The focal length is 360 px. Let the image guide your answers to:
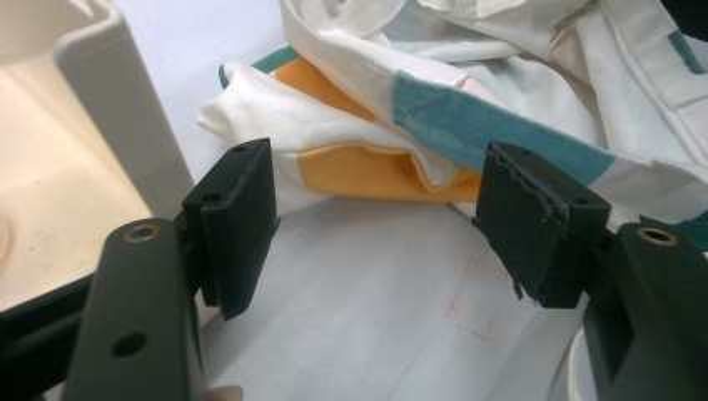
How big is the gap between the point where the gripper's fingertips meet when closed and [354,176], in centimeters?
8.9

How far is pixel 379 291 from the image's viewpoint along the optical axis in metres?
0.20

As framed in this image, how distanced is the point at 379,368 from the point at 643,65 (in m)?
0.28

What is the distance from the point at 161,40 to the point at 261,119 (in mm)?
202

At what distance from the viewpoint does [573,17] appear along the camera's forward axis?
30.5 cm

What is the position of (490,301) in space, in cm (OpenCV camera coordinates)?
(7.6, 5.6, 20.2)

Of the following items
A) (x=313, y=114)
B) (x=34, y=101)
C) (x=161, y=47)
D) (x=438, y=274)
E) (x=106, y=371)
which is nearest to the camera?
(x=106, y=371)

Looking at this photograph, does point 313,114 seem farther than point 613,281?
Yes

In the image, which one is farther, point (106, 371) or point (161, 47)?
point (161, 47)

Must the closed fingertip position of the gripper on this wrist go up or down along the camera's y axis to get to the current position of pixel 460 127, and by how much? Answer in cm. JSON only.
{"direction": "up", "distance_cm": 2.7}

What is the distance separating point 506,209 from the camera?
97 mm

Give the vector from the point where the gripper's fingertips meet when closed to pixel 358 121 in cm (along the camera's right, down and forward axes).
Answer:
(-0.3, -3.5, 7.2)

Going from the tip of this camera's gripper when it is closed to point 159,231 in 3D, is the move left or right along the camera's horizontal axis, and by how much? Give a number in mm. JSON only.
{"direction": "left", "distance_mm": 46}

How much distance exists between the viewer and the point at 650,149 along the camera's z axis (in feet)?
0.73

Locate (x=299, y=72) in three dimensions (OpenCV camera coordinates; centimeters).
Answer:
(-3.4, -8.1, 22.8)

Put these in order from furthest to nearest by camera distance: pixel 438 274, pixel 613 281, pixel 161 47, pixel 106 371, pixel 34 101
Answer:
pixel 161 47
pixel 34 101
pixel 438 274
pixel 613 281
pixel 106 371

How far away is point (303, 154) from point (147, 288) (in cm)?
12.0

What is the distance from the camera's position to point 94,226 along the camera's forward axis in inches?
8.01

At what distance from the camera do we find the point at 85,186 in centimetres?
21.8

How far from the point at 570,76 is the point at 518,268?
0.30 metres

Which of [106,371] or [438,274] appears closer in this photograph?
[106,371]

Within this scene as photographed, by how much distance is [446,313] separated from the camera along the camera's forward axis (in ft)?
0.64

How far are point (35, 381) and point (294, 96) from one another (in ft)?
0.51

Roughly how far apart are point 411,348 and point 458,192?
9.0 centimetres

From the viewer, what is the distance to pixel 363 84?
174 mm

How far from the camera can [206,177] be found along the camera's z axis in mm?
89

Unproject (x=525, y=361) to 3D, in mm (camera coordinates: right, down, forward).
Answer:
(88, 83, 185)
